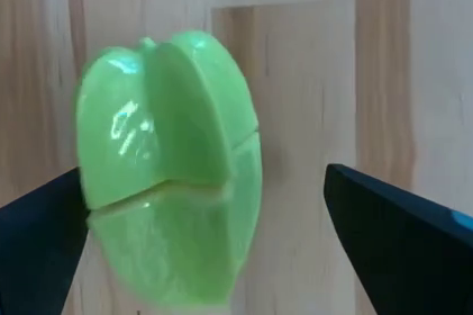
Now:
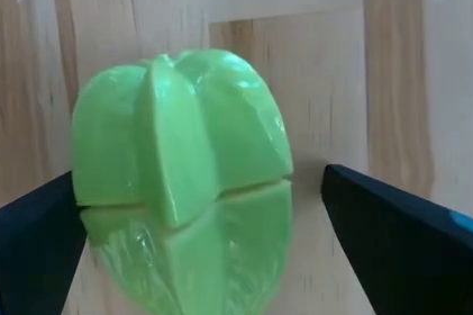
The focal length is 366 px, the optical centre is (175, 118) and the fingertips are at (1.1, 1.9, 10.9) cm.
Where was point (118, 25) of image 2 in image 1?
[126, 9]
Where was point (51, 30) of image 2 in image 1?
[61, 13]
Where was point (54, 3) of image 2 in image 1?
out of view
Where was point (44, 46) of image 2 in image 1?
[54, 27]
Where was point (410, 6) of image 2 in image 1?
[398, 1]
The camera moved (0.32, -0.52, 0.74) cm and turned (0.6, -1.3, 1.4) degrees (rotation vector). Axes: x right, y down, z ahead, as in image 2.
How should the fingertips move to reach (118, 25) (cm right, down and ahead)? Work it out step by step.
In image 1: (126, 9)
Lens distortion: small
Without the rotation = (126, 9) rotated by (-0.6, 1.3, -1.4) degrees = (132, 15)
Disparity in x = 132 - 118 = 14 px
Pixels from centre = 132 - 175 = -43 px
Depth = (focal length * move right - pixels from centre * move ahead) / disparity = (366 * 0.32 - (-43) * 0.74) / 14 = (117.12 - (-31.82)) / 14 = 148.94 / 14 = 10.6 cm
Right of the camera = (x - centre x) * depth / focal length = (118 - 175) * 10.6 / 366 = -1.7 cm
Down from the camera = (y - centre y) * depth / focal length = (25 - 118) * 10.6 / 366 = -2.7 cm
From the fingertips = (right, down, depth) - fingertips = (-1.7, -2.7, 10.6) - (1.1, 1.9, 10.9) = (-2.8, -4.6, -0.3) cm
Between the fingers? no
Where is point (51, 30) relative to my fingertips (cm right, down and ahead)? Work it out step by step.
In image 1: (61, 13)
Lens distortion: small
Without the rotation = (61, 13) rotated by (-0.6, 1.3, -1.4) degrees = (68, 21)
Disparity in x = 68 - 51 = 17 px
Pixels from centre = 68 - 175 = -107 px
Depth = (focal length * move right - pixels from centre * move ahead) / disparity = (366 * 0.32 - (-107) * 0.74) / 17 = (117.12 - (-79.18)) / 17 = 196.3 / 17 = 11.5 cm
Right of the camera = (x - centre x) * depth / focal length = (51 - 175) * 11.5 / 366 = -3.9 cm
Down from the camera = (y - centre y) * depth / focal length = (30 - 118) * 11.5 / 366 = -2.8 cm
From the fingertips = (right, down, depth) - fingertips = (-3.9, -2.8, 11.5) - (1.1, 1.9, 10.9) = (-5.0, -4.7, 0.6) cm
Between the fingers? no
